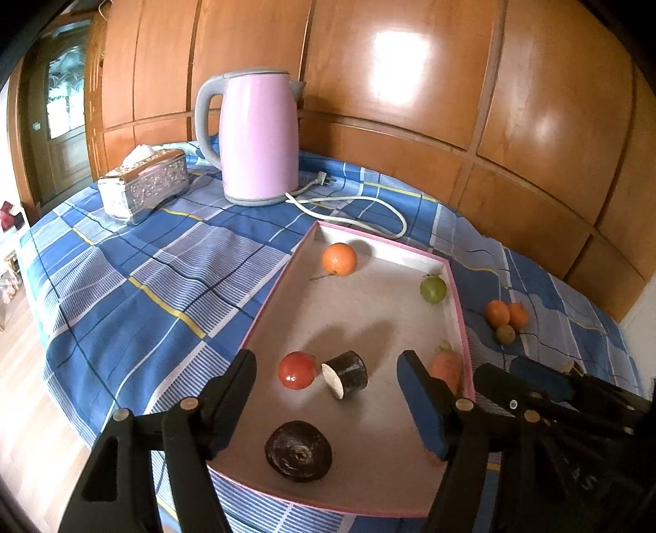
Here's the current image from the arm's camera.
The side of the image the pink-rimmed tray @ (372,311) must move toward to reach the pink kettle is the left.
Measured against the pink kettle, the green fruit @ (433,287) falls to the right in the image.
Which way the red tomato @ (297,369) moves to reach the green fruit @ (433,287), left or right in the image: right.
toward the pink-rimmed tray @ (372,311), the camera-relative depth direction for the red tomato @ (297,369): farther
Distance to the camera of the green fruit @ (433,287), compared with the red tomato @ (297,369): farther.
the on-screen vertical direction for getting the pink-rimmed tray @ (372,311) to the pink kettle is up
The answer for where the red tomato @ (297,369) is vertically in the image relative to the pink kettle is down.
